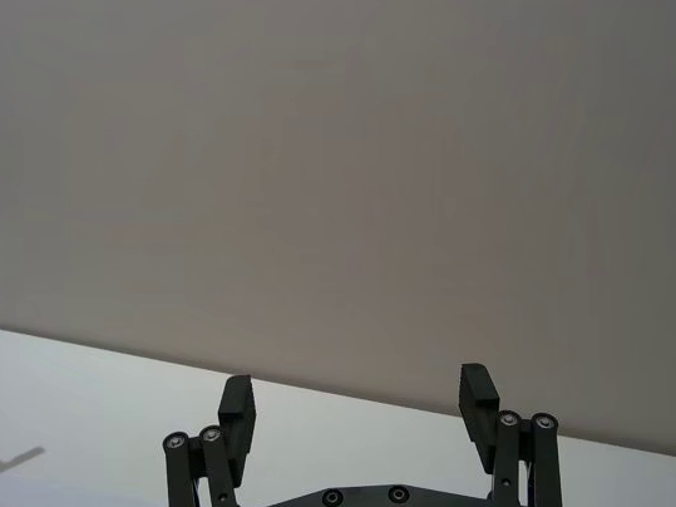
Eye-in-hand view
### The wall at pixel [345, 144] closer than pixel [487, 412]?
nope

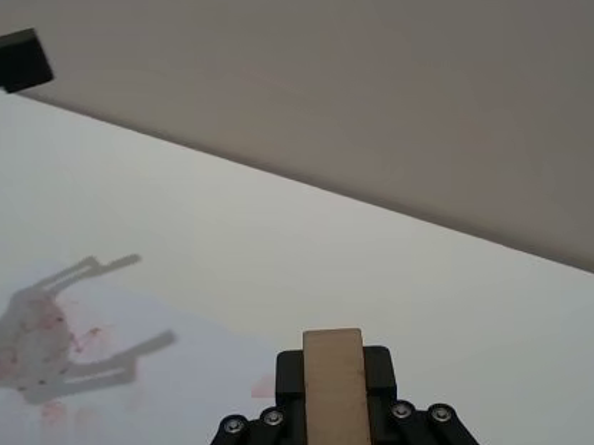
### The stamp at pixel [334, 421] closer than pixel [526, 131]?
yep

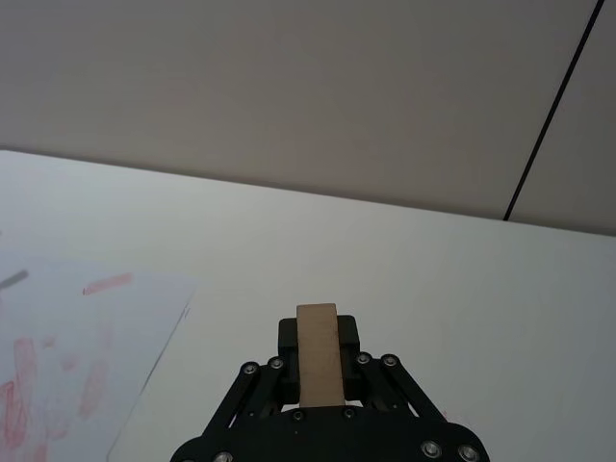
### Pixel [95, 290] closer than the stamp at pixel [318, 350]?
nope

